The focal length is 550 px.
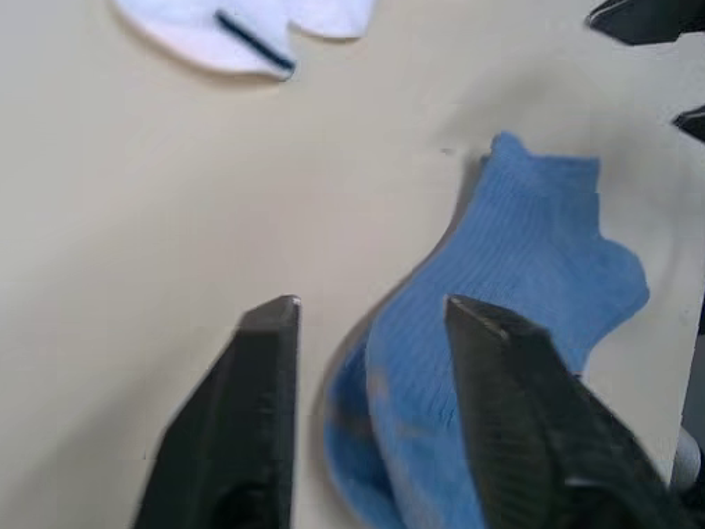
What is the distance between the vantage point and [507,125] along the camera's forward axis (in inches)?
12.42

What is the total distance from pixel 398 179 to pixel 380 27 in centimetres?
11.9

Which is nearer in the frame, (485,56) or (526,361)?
(526,361)

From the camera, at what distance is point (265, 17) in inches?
10.29

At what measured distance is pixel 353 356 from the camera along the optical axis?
0.602 feet

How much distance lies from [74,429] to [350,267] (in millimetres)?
109

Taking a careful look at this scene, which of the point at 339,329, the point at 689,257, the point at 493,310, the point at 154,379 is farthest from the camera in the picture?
the point at 689,257

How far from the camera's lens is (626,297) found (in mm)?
269

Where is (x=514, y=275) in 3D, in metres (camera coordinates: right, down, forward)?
(0.069, 0.005, 0.239)

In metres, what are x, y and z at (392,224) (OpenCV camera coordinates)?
(0.016, -0.017, 0.233)

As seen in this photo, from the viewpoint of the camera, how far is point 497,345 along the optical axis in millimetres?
78

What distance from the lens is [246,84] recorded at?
0.784ft

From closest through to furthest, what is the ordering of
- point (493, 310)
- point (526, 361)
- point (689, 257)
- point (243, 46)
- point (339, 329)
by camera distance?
point (526, 361) → point (493, 310) → point (339, 329) → point (243, 46) → point (689, 257)

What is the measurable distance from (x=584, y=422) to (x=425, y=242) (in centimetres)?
17.3

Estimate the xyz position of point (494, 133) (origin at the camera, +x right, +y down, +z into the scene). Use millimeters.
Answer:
(77, -71, 304)

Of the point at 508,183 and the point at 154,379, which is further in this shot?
the point at 508,183

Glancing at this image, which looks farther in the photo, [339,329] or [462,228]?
[462,228]

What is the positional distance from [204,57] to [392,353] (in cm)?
14.6

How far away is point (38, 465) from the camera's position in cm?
13.3

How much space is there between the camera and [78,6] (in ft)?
0.719

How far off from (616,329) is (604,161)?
130 millimetres

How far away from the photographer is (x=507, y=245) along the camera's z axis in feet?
0.817
